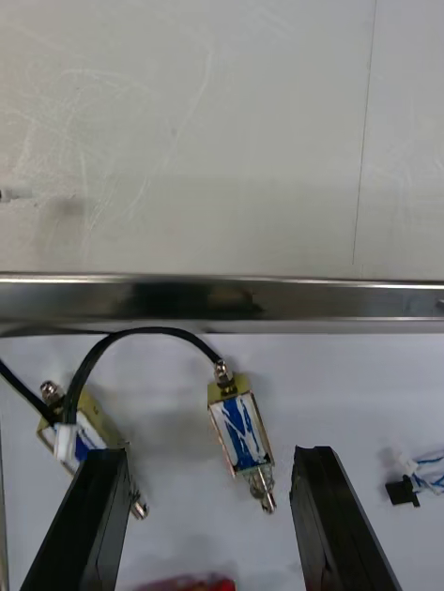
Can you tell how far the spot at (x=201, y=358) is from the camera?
Approx. 13.1 cm

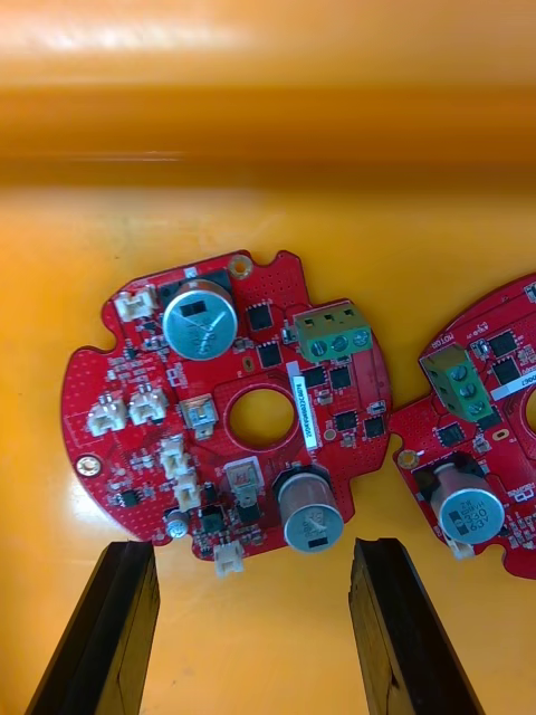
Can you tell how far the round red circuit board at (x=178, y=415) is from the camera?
Approx. 11.8 cm

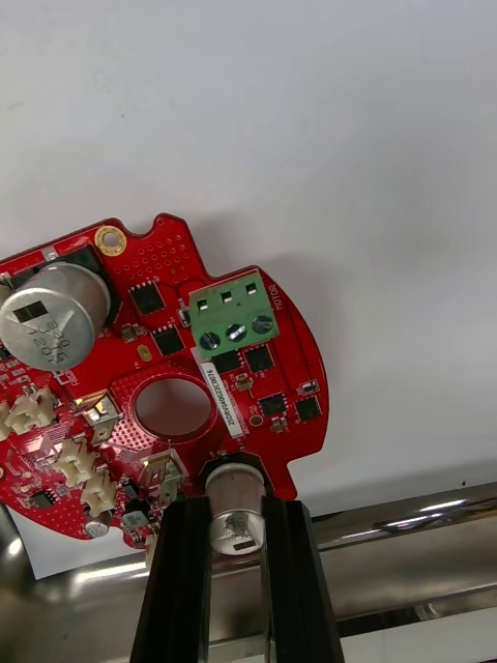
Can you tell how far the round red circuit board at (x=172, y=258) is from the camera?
Approx. 9.3 cm

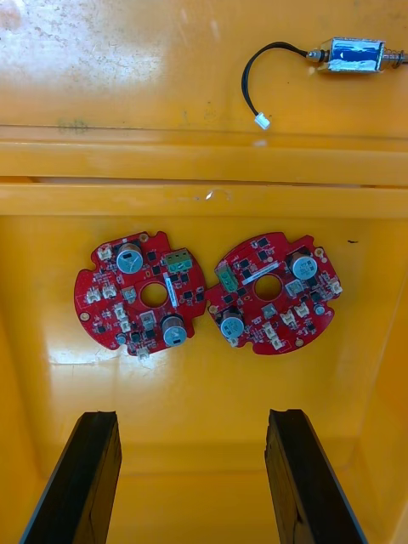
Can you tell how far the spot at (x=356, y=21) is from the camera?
Approx. 18.4 cm

